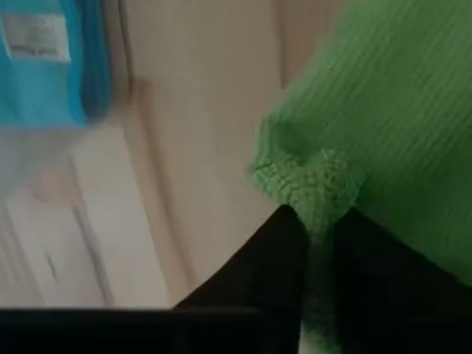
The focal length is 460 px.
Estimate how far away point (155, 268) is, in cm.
27.5
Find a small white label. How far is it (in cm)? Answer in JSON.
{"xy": [36, 34], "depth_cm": 19.7}
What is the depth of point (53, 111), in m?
0.210
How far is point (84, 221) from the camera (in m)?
0.278
